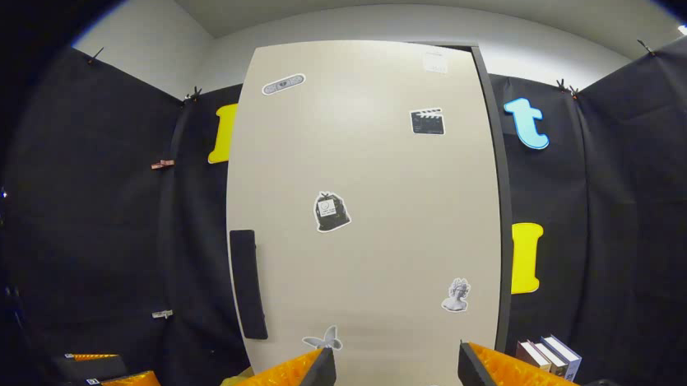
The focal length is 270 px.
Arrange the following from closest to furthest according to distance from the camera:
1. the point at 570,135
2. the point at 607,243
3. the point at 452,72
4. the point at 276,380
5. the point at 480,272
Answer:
the point at 276,380 < the point at 480,272 < the point at 452,72 < the point at 607,243 < the point at 570,135

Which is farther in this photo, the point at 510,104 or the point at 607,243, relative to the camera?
the point at 510,104

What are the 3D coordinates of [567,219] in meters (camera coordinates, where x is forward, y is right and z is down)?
(0.831, 0.948, 0.090)

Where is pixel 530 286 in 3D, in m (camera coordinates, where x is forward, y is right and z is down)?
(0.807, 0.746, 0.407)

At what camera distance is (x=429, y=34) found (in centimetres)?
112.8

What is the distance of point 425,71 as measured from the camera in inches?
15.43

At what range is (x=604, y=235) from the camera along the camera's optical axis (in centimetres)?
68.6

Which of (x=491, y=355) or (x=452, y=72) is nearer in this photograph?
(x=491, y=355)

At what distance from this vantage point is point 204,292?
39.45 inches

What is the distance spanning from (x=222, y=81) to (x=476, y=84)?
1.337m

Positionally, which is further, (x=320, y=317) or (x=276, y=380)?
(x=320, y=317)

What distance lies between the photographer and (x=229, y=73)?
4.067ft

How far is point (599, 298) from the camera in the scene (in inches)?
24.25

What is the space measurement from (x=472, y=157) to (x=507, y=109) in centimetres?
89.1

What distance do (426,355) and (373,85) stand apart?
0.481 metres

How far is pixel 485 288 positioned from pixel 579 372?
1.095m

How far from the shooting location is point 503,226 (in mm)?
319

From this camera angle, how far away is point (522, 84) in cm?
100.9

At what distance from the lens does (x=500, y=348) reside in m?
0.283

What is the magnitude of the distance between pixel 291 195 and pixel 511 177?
36.02 inches

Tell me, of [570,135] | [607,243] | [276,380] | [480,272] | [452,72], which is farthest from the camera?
[570,135]

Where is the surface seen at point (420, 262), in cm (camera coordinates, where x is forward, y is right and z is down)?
(33.9, 10.5, 10.7)

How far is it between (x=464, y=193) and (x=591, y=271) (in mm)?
1019
